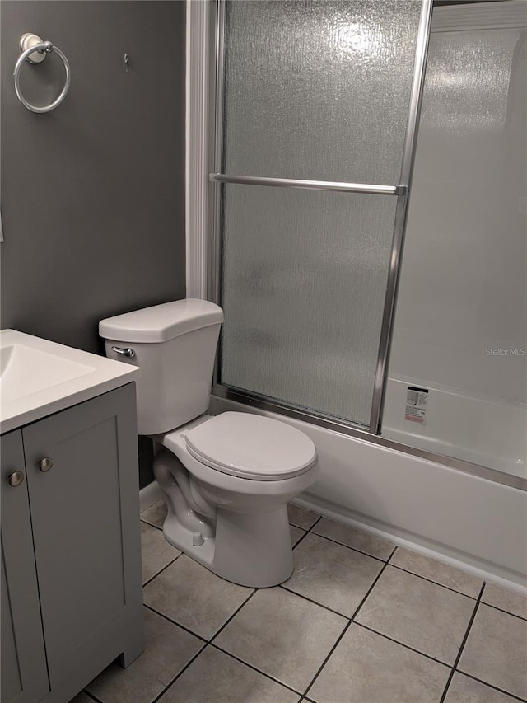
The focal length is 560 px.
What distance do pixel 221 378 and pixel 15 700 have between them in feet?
4.57

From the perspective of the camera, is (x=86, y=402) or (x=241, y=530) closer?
(x=86, y=402)

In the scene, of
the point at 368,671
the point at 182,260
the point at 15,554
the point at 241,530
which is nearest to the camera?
the point at 15,554

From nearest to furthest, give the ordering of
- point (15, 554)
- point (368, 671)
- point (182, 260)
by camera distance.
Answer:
point (15, 554)
point (368, 671)
point (182, 260)

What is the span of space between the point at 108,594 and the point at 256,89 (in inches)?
66.6

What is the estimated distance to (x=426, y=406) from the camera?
2.35 m

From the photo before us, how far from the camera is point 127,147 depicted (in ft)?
5.98

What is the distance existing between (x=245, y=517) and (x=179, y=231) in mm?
1065

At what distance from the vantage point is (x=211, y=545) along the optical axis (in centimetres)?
194

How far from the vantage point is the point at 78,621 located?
1329mm

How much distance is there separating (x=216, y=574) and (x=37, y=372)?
93 centimetres

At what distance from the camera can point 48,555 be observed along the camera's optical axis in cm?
122

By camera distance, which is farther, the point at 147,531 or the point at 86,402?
the point at 147,531

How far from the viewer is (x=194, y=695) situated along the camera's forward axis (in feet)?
4.77

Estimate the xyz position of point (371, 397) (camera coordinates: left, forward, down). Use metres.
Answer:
(-0.39, 2.03, 0.17)

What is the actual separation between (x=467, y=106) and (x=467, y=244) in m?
0.56

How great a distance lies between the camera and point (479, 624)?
172cm

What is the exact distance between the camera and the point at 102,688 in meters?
1.46

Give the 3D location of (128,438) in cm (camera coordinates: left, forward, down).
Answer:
(33, 136, 21)

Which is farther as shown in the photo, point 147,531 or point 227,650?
point 147,531

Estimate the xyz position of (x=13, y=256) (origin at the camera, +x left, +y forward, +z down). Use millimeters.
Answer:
(689, 1553, -261)

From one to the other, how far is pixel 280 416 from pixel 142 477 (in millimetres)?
588

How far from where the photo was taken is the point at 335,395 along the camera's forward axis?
2.12 metres
